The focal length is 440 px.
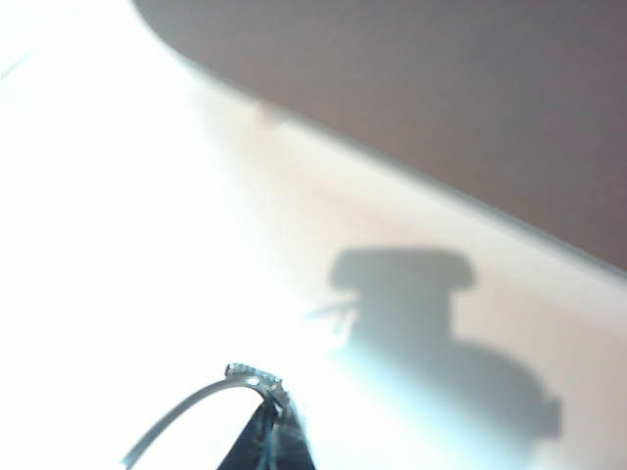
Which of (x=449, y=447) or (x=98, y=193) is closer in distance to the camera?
(x=449, y=447)

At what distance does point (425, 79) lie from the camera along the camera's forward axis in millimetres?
205

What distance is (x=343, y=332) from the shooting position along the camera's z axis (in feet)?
0.91

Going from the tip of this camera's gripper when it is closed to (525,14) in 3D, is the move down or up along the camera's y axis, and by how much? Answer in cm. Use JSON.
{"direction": "up", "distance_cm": 11.3}

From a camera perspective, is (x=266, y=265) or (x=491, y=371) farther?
(x=266, y=265)

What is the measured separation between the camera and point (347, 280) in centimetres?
29.1

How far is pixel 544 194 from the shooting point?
22.7 centimetres

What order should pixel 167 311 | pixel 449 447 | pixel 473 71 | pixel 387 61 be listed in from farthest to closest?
pixel 167 311
pixel 449 447
pixel 387 61
pixel 473 71

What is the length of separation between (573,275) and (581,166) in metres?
0.12

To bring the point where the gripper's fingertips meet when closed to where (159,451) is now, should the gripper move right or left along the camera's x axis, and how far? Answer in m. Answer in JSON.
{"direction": "left", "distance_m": 0.081}

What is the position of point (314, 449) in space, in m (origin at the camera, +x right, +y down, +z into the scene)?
(-0.002, 0.121, 0.251)

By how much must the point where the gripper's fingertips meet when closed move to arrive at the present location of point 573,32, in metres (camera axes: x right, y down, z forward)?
(0.095, -0.105, 0.056)

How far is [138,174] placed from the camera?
12.77 inches

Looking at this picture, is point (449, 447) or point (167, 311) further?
point (167, 311)

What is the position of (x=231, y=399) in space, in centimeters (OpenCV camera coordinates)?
(-5.1, 9.7, 26.1)

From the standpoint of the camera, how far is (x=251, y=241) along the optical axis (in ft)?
0.99

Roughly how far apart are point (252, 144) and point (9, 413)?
229 millimetres

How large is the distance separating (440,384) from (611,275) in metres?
0.13

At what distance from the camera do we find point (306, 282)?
290mm

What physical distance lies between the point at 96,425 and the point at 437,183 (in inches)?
9.63

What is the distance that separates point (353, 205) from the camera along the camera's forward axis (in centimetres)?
31.4

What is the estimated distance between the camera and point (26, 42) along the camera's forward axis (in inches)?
14.89

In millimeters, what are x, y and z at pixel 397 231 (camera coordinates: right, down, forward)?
(54, -1, 305)

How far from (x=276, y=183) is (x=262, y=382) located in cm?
13.7

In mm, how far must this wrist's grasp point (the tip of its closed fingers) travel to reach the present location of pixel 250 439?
10

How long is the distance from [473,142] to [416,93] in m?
0.04

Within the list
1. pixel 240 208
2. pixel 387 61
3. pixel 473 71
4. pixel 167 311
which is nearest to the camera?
pixel 473 71
